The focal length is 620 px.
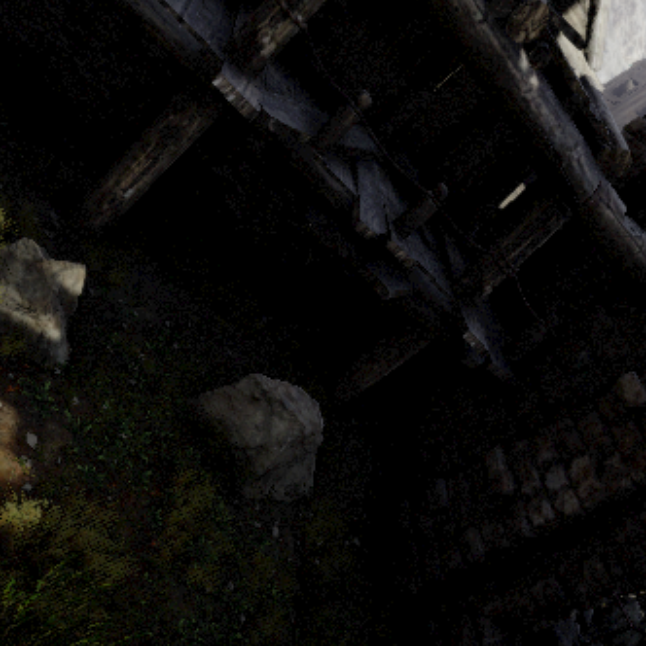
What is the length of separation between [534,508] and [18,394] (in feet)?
20.1

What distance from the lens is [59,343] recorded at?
545 cm

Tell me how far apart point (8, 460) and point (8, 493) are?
0.40 m

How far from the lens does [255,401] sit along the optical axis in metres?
6.74

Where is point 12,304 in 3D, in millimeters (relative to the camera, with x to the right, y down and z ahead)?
(-2680, -145, 5325)

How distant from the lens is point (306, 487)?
299 inches

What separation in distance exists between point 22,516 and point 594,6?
30.6ft

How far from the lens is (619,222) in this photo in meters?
8.21

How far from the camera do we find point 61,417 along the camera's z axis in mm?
5194

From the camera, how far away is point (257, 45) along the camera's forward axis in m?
6.26

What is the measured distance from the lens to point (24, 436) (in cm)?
481

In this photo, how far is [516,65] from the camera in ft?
22.7

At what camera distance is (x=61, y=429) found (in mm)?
5121

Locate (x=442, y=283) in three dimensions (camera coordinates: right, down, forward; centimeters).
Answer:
(159, -51, 840)

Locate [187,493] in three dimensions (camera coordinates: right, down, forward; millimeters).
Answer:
(-1293, 1636, 5844)
